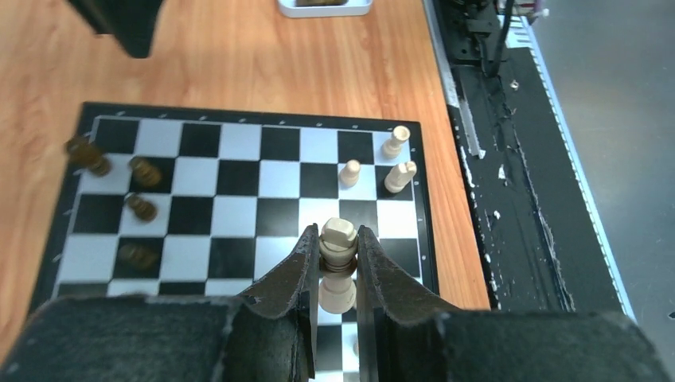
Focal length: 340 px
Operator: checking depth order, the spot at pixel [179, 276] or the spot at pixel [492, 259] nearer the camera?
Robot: spot at pixel [179, 276]
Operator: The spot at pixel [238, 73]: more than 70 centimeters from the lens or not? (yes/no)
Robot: no
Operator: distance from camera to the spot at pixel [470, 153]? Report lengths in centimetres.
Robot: 33.5
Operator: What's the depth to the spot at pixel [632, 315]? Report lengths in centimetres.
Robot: 30.2
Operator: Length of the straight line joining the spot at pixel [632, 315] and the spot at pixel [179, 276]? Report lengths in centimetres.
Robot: 37.9
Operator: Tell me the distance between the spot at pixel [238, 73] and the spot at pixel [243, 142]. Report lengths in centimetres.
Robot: 8.2
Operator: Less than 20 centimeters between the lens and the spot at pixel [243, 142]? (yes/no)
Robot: no
